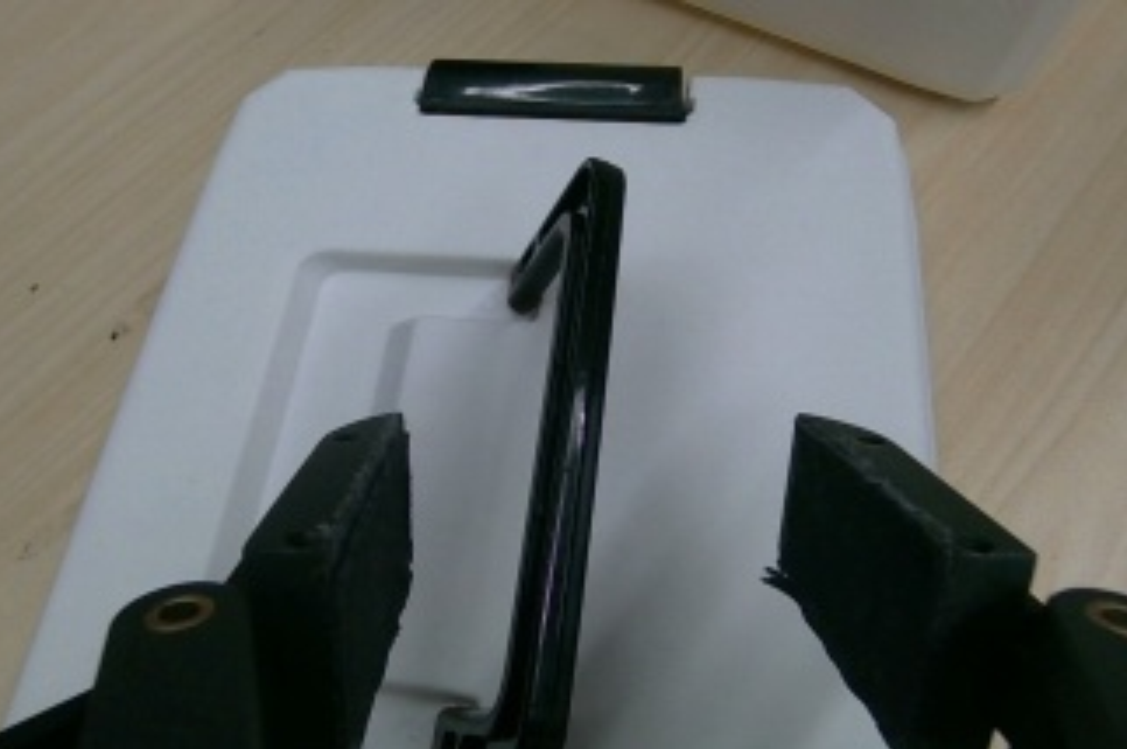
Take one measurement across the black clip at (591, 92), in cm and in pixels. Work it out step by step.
True size ~ 6.8 cm
Opposite edges: (421, 87), (687, 95)
Size in the image = sqrt((687 - 421)**2 + (95 - 87)**2) = 266 px
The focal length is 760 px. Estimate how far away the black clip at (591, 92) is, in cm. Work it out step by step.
Distance from the camera = focal length * true size / size in the image = 760 * 6.8 / 266 = 19.4 cm
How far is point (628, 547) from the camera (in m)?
0.15
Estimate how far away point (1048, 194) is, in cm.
20.3
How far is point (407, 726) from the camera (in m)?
0.14
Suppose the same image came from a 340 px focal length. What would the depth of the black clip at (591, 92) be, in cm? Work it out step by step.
Distance from the camera = focal length * true size / size in the image = 340 * 6.8 / 266 = 8.7 cm
